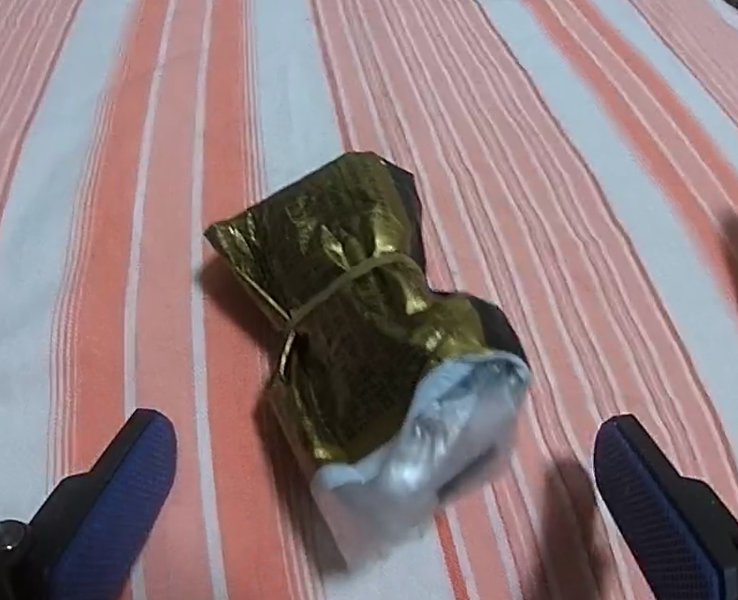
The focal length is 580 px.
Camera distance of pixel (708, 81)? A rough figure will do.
0.24 meters.
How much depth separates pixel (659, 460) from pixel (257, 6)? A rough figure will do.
0.13 meters.
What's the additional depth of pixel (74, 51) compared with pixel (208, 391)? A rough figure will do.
0.07 meters.
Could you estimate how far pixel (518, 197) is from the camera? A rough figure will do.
0.17 meters.
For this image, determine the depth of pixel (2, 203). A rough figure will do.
0.15 meters.
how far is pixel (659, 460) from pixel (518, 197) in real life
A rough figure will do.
0.10 meters.
